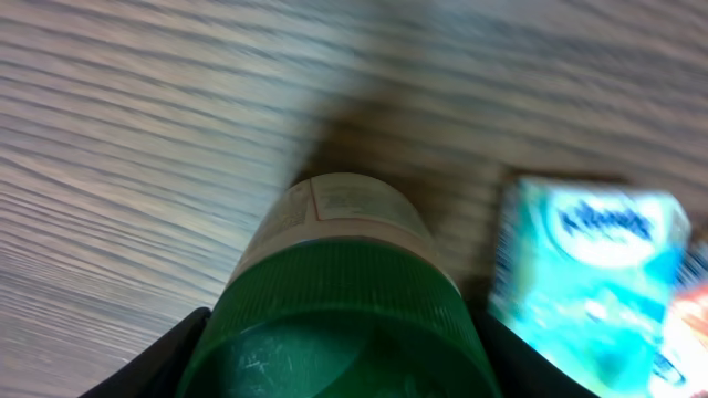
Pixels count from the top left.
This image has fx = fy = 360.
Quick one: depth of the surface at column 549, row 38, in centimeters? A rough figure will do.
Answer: 12 cm.
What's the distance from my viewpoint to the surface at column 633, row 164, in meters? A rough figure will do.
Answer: 0.13 m.
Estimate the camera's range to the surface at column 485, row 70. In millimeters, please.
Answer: 124 mm.
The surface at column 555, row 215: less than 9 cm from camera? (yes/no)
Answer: No.
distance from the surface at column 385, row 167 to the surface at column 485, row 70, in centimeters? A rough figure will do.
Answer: 5 cm.
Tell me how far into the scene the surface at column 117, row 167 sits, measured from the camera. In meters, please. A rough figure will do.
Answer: 0.15 m.
